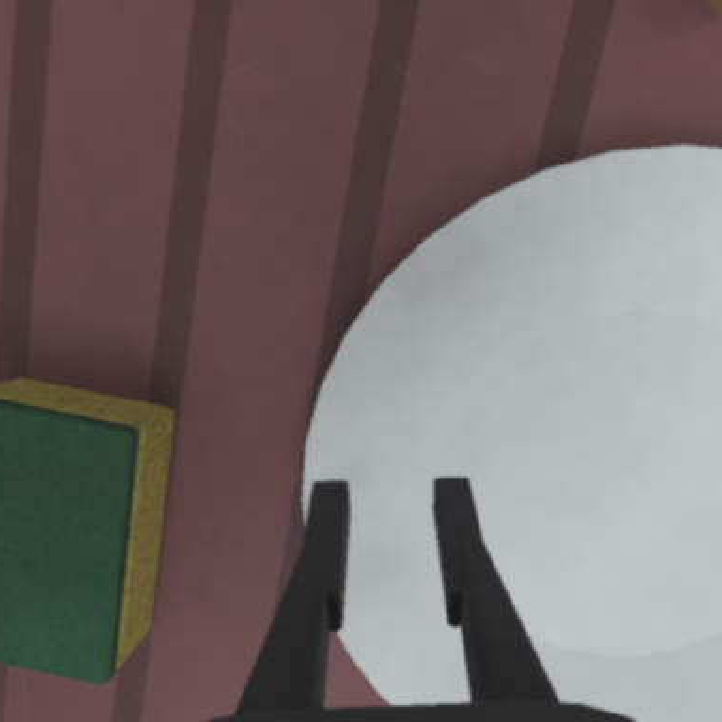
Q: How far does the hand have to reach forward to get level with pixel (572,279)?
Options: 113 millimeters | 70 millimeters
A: 70 millimeters
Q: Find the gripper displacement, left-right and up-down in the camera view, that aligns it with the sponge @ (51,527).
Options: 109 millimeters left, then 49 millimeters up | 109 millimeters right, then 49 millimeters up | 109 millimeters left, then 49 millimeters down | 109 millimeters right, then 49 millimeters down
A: 109 millimeters left, then 49 millimeters down
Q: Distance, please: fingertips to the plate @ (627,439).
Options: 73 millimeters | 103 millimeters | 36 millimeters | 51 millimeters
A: 103 millimeters
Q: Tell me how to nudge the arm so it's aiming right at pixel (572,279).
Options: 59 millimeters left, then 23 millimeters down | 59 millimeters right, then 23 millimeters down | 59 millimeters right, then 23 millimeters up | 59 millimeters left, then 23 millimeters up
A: 59 millimeters right, then 23 millimeters up
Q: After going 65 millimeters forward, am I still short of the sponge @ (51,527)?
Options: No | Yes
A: No
